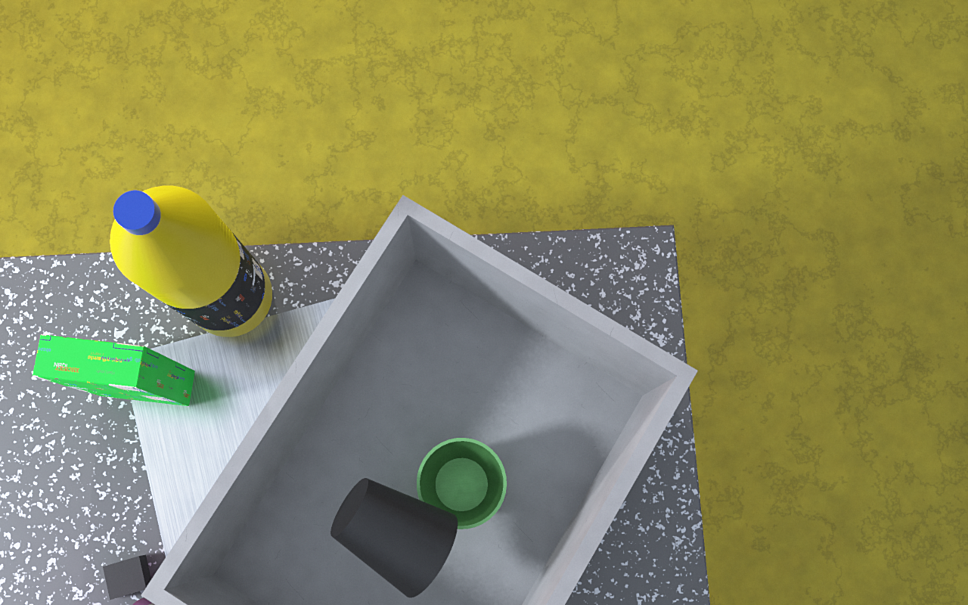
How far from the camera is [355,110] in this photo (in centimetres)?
191.4

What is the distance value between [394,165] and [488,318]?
0.916 meters

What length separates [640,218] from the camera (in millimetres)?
1885

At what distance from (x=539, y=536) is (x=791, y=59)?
1310 millimetres

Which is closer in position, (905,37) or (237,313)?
(237,313)

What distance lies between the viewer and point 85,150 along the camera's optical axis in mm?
1886

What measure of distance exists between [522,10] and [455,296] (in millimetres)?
1086

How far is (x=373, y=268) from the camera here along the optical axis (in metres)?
0.875

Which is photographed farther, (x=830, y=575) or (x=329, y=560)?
(x=830, y=575)

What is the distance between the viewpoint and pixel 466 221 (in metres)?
1.876

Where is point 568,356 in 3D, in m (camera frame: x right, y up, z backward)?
(0.087, -0.056, -1.032)

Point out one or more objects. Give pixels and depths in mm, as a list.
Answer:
- box (113, 370): 854 mm
- block (127, 576): 962 mm

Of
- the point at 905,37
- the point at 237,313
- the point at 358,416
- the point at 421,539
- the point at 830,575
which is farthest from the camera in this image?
the point at 905,37

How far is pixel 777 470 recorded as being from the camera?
1799 millimetres

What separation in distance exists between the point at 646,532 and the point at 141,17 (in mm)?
1474

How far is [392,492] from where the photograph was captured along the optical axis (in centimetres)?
86.1

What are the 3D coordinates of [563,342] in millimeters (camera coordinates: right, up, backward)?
(80, -41, -1010)

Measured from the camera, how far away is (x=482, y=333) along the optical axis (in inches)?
40.72
